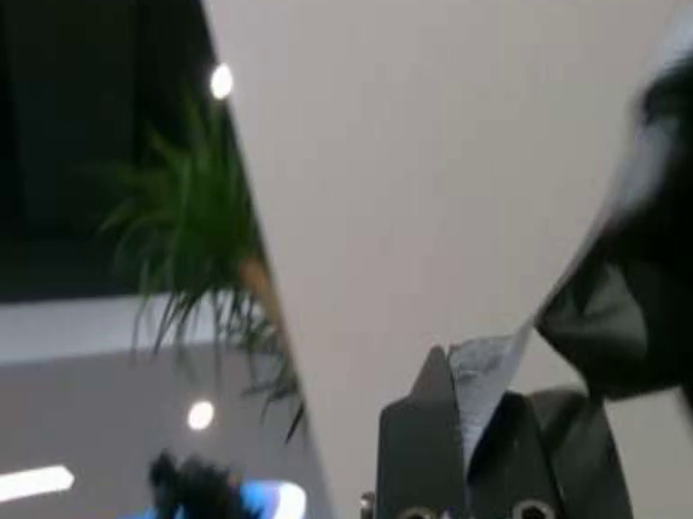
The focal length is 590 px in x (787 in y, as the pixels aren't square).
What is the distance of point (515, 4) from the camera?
0.339 metres

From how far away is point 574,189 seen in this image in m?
0.302

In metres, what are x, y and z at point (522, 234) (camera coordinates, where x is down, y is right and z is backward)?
(-0.011, 0.103, -0.339)

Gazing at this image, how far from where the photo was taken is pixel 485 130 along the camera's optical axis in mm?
368

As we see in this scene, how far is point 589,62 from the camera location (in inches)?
11.53

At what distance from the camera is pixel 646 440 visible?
0.266 meters

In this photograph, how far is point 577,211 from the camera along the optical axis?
0.987 ft

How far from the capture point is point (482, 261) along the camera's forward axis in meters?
0.374

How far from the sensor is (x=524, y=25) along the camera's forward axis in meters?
0.333

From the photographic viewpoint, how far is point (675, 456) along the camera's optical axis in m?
0.253

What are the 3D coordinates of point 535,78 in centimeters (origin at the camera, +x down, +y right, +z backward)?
(-7.5, 10.6, -32.7)

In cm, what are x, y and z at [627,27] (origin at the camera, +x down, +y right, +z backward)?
(-8.2, 13.3, -27.3)
